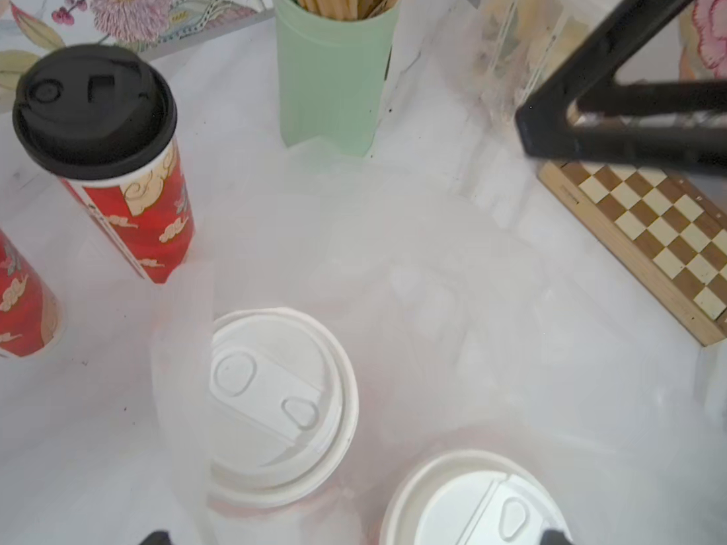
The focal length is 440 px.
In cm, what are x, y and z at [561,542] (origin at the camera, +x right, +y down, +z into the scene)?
(3.9, 5.0, 8.5)

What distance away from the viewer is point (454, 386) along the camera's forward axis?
0.400 m

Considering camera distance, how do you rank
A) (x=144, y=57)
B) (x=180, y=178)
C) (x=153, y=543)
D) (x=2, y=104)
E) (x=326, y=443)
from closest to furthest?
(x=153, y=543) < (x=326, y=443) < (x=180, y=178) < (x=2, y=104) < (x=144, y=57)

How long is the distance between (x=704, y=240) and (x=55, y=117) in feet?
1.905

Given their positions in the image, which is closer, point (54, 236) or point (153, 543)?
point (153, 543)

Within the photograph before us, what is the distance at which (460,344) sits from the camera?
1.374ft

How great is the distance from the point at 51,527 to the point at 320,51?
39.5 cm

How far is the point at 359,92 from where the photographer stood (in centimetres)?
41.4

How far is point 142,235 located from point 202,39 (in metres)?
0.348

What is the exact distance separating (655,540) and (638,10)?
1.365ft

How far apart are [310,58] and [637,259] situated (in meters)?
0.372

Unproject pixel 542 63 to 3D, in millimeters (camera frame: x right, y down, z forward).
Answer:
(176, -192, 460)

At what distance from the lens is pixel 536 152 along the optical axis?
0.438 ft

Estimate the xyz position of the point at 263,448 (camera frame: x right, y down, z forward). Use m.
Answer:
(-0.044, 0.071, 0.187)

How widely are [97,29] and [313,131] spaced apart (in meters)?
0.284

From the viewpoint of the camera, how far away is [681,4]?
9.7 cm

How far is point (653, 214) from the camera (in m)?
0.487

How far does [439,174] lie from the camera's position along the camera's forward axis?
0.507 metres

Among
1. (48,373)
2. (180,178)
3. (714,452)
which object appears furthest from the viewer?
(714,452)

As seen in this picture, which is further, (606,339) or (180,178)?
(606,339)

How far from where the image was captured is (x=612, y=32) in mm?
110

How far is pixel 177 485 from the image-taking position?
1.083ft

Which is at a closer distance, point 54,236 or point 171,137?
point 171,137
